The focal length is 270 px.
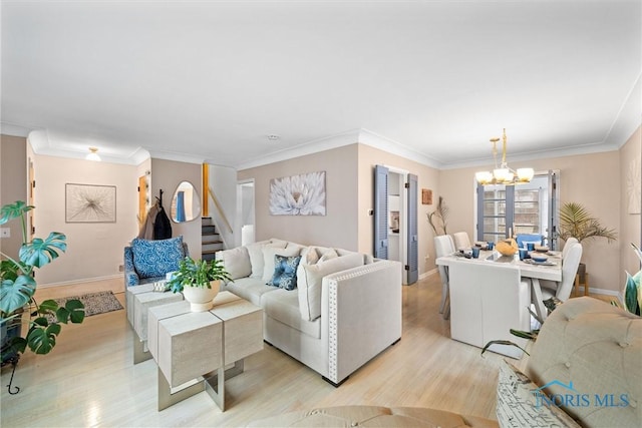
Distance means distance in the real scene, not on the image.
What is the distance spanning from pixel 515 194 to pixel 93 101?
6471 mm

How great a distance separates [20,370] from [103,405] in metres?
1.06

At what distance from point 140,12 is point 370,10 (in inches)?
50.1

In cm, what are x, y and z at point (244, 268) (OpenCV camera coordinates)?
(-98, 69, 343)

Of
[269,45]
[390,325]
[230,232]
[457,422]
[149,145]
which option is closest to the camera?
[457,422]

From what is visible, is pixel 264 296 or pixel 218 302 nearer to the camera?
pixel 218 302

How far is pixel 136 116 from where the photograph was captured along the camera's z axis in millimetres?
3098

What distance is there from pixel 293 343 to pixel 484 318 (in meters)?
1.80

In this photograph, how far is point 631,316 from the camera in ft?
2.99

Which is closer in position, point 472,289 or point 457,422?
point 457,422

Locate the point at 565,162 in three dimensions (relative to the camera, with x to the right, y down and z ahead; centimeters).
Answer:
(421, -88, 464)

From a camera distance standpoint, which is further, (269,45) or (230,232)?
(230,232)

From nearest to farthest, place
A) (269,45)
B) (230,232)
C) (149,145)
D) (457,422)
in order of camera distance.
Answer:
(457,422) → (269,45) → (149,145) → (230,232)

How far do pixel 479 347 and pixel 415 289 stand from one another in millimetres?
2002

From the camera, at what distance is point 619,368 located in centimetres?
77

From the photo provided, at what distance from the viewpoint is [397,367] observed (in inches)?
89.3

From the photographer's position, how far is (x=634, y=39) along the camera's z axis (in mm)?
1700

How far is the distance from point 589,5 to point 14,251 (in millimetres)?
5754

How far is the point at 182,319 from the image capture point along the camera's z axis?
1.79 metres

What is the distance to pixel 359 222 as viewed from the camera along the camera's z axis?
3.83m

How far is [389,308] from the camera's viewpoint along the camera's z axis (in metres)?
2.54

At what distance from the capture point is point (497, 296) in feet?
8.09

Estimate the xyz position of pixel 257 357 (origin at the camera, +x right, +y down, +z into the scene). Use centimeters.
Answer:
(-57, 129, 241)
